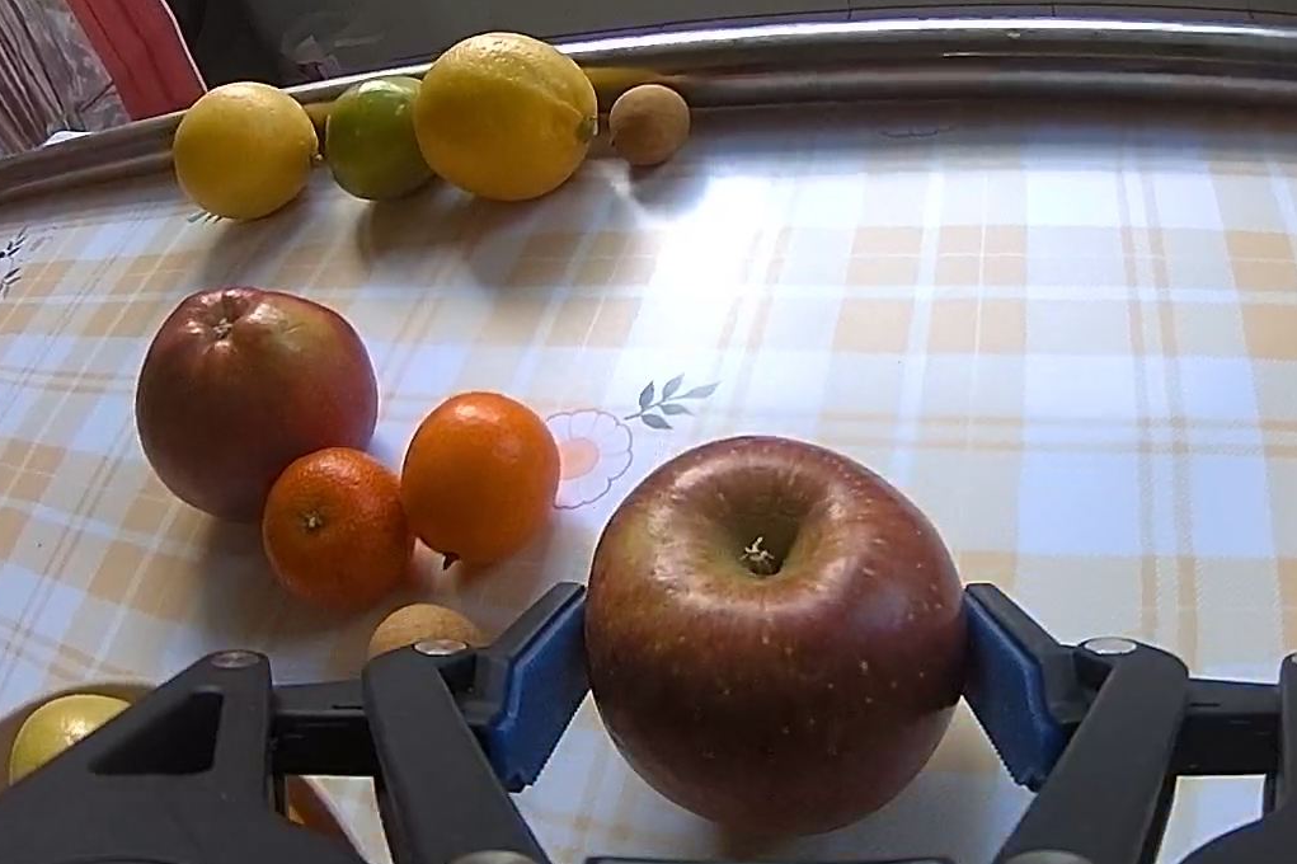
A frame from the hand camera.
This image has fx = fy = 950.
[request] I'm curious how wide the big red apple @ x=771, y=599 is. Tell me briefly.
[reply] Roughly 0.051 meters.
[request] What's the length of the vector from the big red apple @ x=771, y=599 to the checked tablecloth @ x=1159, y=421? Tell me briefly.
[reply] Just about 0.129 meters.
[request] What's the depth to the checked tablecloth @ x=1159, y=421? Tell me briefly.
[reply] 0.206 meters.
